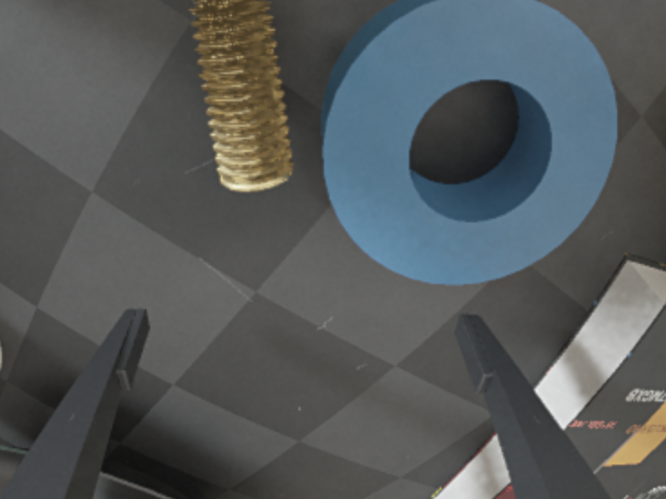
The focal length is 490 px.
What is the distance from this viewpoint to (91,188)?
0.12 m

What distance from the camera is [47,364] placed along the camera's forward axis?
6.09 inches

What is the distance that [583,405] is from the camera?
141mm

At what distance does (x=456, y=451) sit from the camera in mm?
189

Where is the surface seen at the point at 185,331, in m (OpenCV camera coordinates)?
(-0.045, 0.026, 0.145)

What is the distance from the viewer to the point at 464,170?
11.9 centimetres

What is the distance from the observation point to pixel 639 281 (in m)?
0.13

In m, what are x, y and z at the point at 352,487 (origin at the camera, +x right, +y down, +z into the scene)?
(0.009, 0.106, 0.200)

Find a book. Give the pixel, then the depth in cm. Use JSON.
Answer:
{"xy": [619, 411], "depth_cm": 14.2}

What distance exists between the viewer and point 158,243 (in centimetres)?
12.7

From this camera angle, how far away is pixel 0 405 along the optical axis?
17.1 cm

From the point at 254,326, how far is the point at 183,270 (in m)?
0.03
